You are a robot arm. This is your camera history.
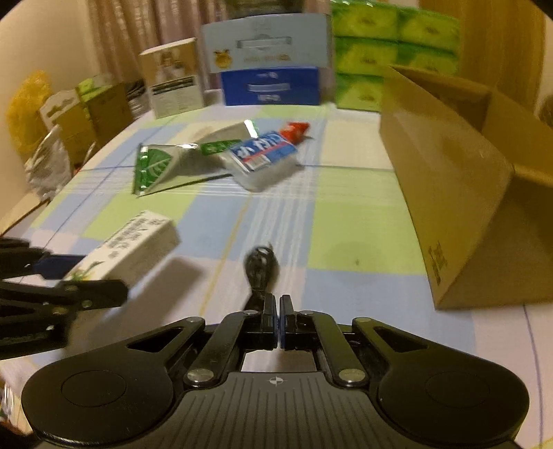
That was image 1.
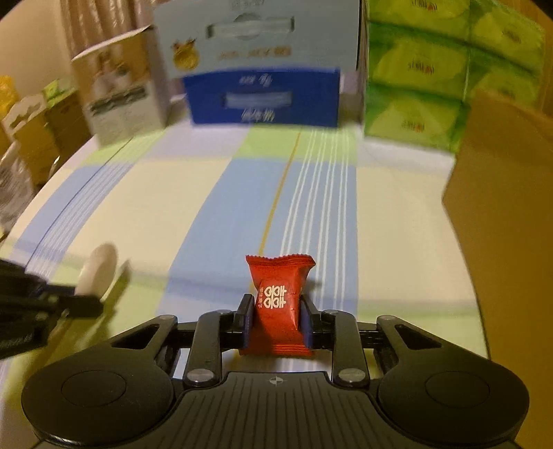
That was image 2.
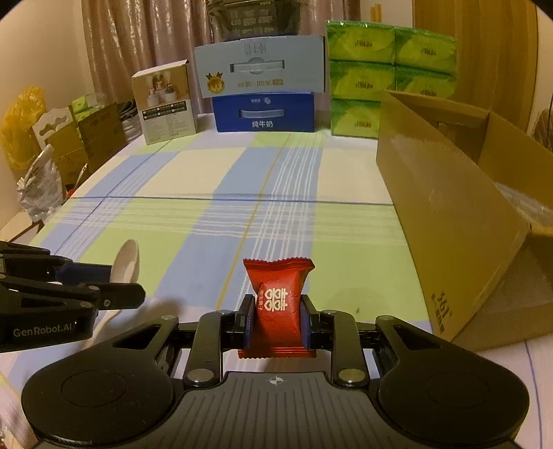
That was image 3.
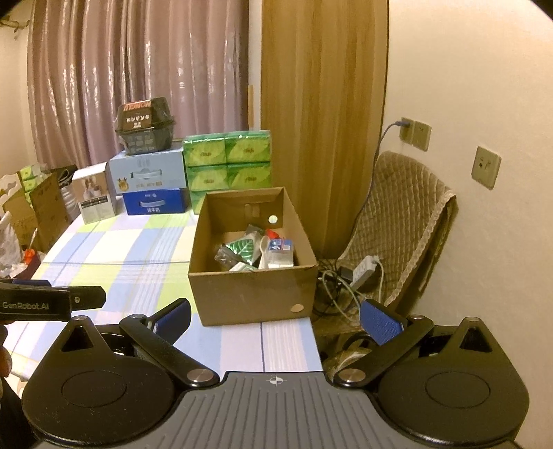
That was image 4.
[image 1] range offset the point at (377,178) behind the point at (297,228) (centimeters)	5
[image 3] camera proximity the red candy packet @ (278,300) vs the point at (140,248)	red candy packet @ (278,300)
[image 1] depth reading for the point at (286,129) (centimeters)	37
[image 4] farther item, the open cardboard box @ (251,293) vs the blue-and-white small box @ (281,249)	blue-and-white small box
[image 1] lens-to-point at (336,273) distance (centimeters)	21
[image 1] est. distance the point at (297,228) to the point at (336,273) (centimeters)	6
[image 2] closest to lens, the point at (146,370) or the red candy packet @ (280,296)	point at (146,370)
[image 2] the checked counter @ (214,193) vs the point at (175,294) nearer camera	point at (175,294)
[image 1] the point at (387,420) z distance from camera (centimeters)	4
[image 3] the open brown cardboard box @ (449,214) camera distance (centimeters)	16
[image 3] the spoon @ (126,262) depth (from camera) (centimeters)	18
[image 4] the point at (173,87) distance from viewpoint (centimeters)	143
